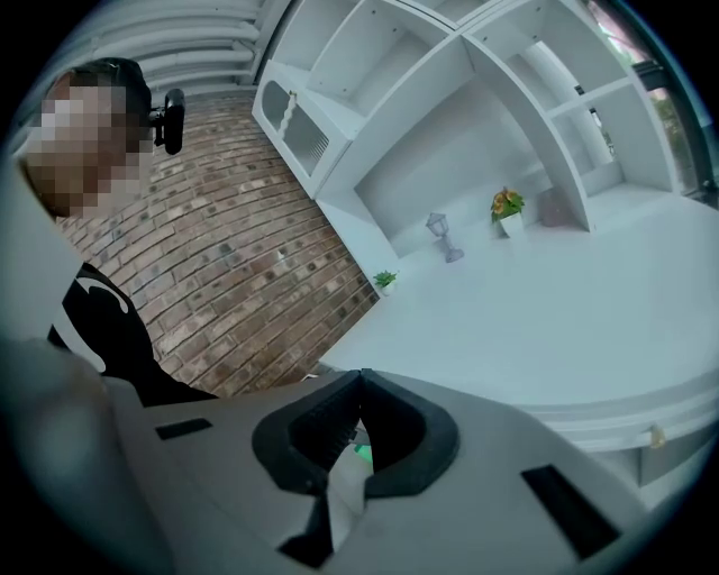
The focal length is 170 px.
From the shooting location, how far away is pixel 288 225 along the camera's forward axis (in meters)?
0.691

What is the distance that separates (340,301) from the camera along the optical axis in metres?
0.755

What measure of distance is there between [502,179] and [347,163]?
1.831 feet

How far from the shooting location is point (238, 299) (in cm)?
51.5

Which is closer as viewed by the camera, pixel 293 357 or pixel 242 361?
pixel 242 361

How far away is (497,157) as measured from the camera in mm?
408

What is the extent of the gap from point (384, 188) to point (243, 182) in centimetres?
64.8

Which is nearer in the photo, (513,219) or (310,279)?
(513,219)

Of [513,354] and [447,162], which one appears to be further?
[447,162]

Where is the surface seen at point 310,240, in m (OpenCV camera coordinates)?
(-0.228, -0.208, 0.739)

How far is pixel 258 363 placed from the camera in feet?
1.645

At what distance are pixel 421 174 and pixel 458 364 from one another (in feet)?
2.291

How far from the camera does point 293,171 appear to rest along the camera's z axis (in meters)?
0.611

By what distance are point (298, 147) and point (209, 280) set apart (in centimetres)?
59.2

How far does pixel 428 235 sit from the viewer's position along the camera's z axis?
0.726 meters

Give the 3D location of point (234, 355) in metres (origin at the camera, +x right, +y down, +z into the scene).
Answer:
(-0.416, 0.226, 0.462)

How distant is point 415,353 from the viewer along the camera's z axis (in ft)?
0.974
